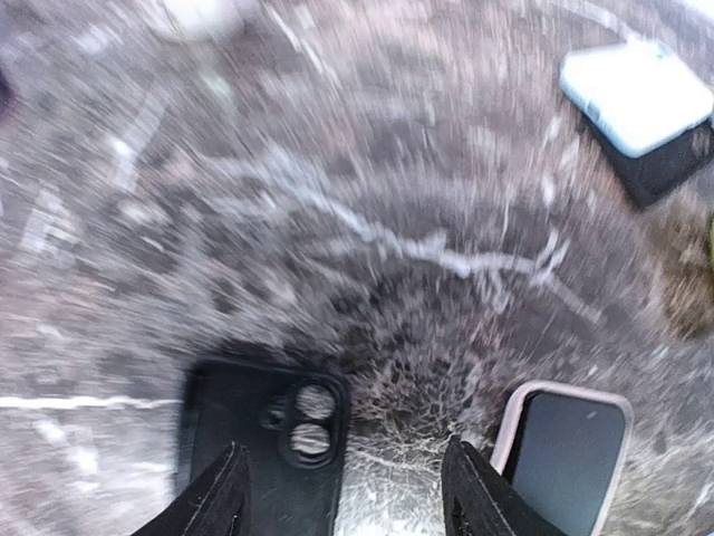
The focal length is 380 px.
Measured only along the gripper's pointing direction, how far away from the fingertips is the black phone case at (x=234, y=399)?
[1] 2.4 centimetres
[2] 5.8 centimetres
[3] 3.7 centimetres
2
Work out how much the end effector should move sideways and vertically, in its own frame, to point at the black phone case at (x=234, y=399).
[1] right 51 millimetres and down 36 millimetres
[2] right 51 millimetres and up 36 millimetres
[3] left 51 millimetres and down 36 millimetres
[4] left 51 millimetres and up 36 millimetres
3
